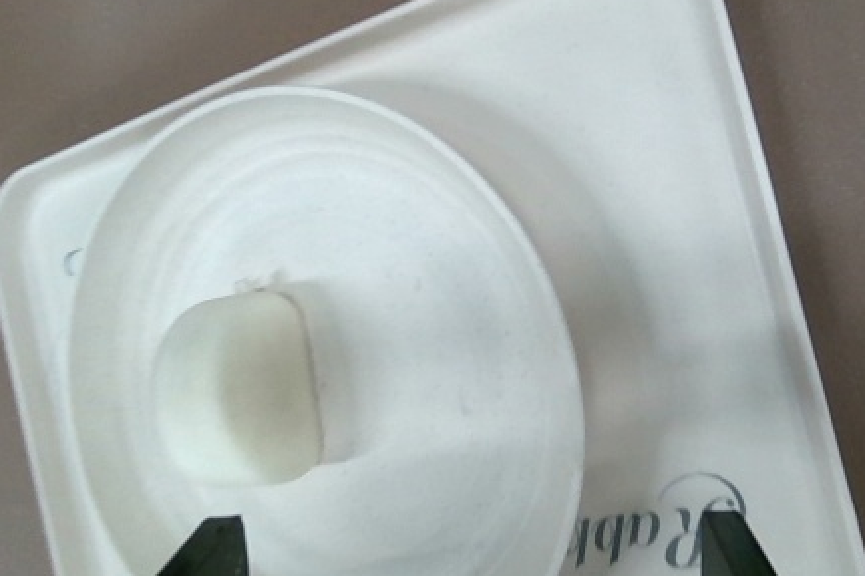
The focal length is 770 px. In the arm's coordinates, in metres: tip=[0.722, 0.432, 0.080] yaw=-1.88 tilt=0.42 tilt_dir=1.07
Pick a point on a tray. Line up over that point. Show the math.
Tray: at (575, 66)
Going straight down, the gripper lands at: (587, 434)
Gap right in the picture ≈ -0.003 m
Gap up in the picture ≈ 0.110 m
Picture right, in the arm's axes = (cos(yaw), sin(yaw)) = (cos(-1.88), sin(-1.88)) = (-0.304, -0.953)
Picture up, in the arm's axes = (-sin(yaw), cos(yaw)) = (0.953, -0.304)
Move = gap right · picture right + gap up · picture up = -0.003 · (-0.304, -0.953) + 0.110 · (0.953, -0.304) = (0.106, -0.031) m
New position = tip + move = (0.722, 0.432) + (0.106, -0.031) = (0.828, 0.401) m
Distance to move = √(0.106² + (-0.031)²) = 0.110 m
Lined up already (within 0.02 m)? 0.110 ≥ 0.02, so no
